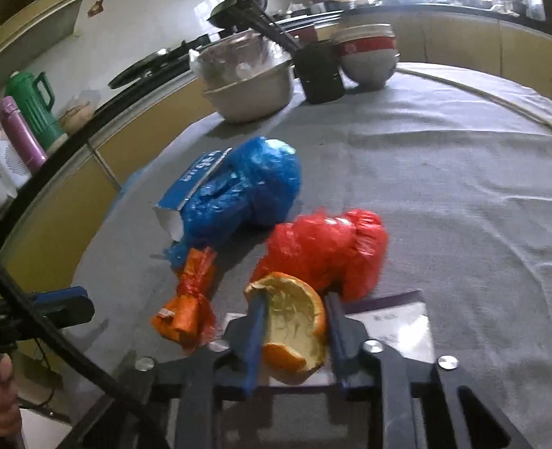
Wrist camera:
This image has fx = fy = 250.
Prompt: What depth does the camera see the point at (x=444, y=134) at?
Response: 22.1 cm

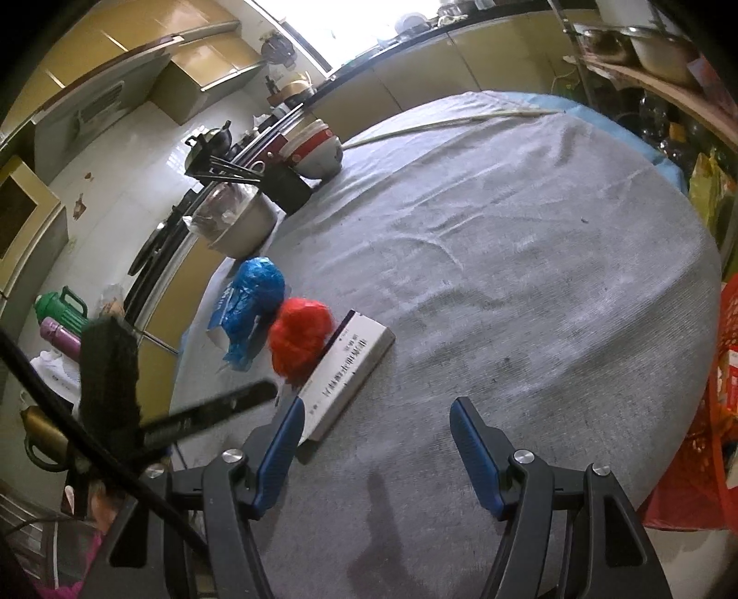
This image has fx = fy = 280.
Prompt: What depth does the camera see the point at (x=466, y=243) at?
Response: 22.0 cm

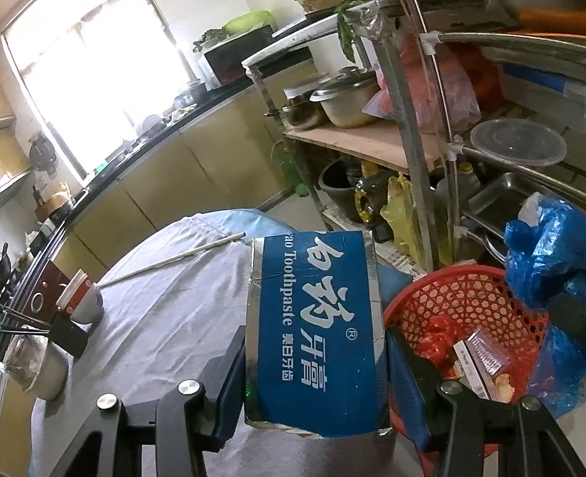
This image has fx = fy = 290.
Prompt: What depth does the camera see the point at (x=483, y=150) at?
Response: 34.9 cm

